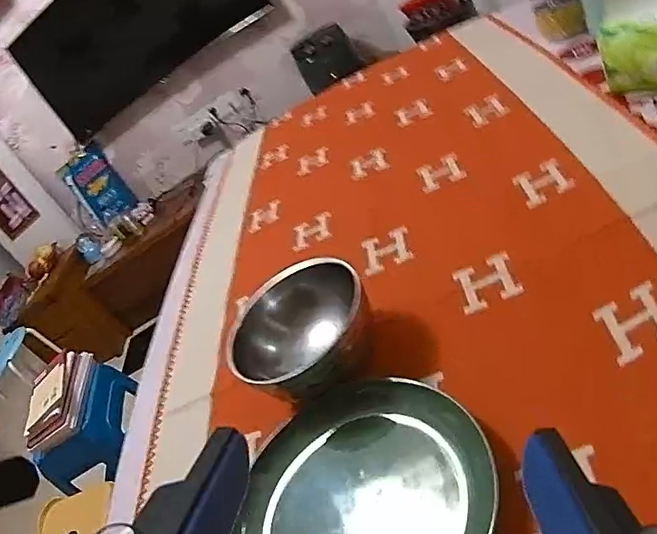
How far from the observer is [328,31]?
1805 mm

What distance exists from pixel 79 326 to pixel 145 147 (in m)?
0.88

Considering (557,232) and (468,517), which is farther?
(557,232)

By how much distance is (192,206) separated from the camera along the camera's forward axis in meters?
2.06

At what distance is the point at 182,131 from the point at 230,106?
0.26m

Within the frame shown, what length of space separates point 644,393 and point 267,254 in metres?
0.41

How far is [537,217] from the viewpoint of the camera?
376 millimetres

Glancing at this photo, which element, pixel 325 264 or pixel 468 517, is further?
pixel 325 264

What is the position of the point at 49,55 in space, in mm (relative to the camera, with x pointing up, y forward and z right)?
(944, 1900, -1257)

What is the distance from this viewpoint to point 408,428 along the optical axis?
0.973ft

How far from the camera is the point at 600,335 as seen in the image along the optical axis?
0.903ft

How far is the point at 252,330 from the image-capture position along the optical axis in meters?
0.39

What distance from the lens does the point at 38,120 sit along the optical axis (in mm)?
2113

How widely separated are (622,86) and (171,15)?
1.90m

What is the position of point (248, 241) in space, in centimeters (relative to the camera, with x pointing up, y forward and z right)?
(3.1, 61.4, -9.7)

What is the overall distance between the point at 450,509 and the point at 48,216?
8.560 ft

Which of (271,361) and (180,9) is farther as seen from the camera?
(180,9)

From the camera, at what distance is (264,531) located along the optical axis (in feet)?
0.97

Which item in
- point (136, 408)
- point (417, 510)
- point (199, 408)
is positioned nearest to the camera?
point (417, 510)

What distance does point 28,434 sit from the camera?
1070 millimetres

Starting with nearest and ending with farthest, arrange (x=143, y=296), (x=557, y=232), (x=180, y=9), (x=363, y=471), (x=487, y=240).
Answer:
(x=363, y=471) → (x=557, y=232) → (x=487, y=240) → (x=180, y=9) → (x=143, y=296)

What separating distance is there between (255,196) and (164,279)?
1.68m

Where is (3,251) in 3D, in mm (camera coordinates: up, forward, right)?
(133, 2826, -2102)
